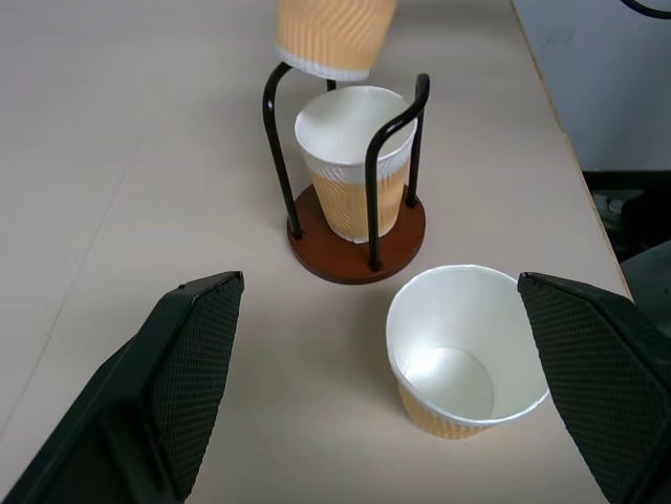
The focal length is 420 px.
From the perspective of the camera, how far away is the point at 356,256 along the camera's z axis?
29.2cm

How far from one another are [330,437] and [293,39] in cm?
21.3

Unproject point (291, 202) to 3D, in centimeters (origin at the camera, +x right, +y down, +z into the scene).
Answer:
(-2.9, -3.4, 27.4)

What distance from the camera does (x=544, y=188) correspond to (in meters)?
0.326

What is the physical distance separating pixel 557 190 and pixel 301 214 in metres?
0.202

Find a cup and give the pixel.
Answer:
(352, 158)

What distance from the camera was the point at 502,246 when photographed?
30.0cm

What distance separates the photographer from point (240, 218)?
0.329 m

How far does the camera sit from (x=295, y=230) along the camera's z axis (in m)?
0.298

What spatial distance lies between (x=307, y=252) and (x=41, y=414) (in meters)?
0.198

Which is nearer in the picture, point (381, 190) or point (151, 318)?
point (151, 318)

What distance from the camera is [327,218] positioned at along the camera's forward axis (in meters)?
0.287

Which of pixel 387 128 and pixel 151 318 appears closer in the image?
pixel 151 318

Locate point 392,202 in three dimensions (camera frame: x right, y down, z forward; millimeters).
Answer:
(36, -32, 262)

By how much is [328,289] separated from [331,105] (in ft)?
0.400

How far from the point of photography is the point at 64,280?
0.312 metres

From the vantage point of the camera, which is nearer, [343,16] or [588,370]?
[588,370]

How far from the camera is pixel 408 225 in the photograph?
0.304 meters
